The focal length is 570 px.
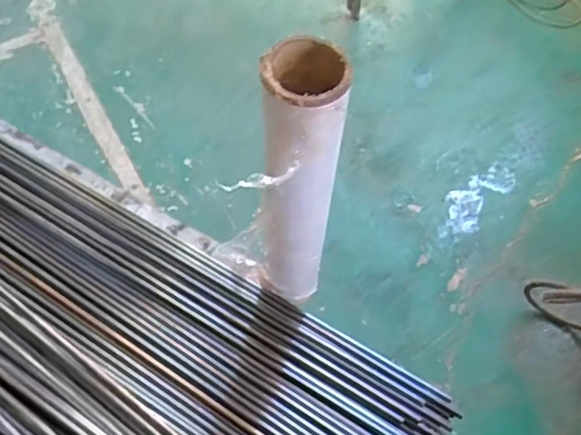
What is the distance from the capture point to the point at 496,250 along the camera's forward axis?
1641 millimetres

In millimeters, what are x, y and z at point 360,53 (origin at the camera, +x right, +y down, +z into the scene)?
(251, -588, 2043)

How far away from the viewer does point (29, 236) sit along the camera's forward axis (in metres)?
1.025

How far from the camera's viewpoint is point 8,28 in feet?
6.641

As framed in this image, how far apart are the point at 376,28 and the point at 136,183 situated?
3.401 feet

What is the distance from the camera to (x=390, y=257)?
63.63 inches

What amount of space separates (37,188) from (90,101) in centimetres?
88.9

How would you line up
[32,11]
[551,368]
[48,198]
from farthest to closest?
[32,11]
[551,368]
[48,198]

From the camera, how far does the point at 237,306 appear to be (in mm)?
963

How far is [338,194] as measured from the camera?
178.9cm

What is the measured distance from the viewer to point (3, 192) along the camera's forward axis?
1058 mm

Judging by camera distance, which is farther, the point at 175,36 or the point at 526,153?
the point at 175,36

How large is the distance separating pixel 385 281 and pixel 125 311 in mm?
815

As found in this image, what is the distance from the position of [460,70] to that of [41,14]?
58.94 inches

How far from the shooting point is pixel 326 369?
91.3cm

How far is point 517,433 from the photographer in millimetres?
1385

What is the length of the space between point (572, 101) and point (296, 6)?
1.030 meters

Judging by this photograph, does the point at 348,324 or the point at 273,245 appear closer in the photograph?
the point at 273,245

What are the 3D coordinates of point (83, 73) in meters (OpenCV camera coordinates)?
(-0.699, -0.488, 1.929)

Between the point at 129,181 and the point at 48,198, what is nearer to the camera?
the point at 48,198

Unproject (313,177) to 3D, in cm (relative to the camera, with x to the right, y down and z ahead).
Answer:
(2.7, -4.6, 65.9)

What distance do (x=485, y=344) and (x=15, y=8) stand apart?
6.337 feet

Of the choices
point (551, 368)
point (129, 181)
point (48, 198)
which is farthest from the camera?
point (129, 181)
